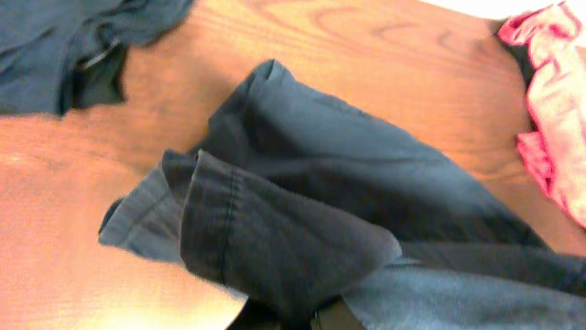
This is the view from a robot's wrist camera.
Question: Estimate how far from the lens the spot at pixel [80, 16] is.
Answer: Approximately 9.9 in.

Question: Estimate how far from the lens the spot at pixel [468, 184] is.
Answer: Approximately 16.9 in.

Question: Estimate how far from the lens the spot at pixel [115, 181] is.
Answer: Approximately 11.6 in.

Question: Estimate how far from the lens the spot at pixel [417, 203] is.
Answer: Approximately 15.3 in.

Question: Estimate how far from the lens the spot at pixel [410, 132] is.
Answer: Approximately 17.4 in.

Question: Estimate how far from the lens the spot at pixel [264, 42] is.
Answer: Approximately 15.9 in.

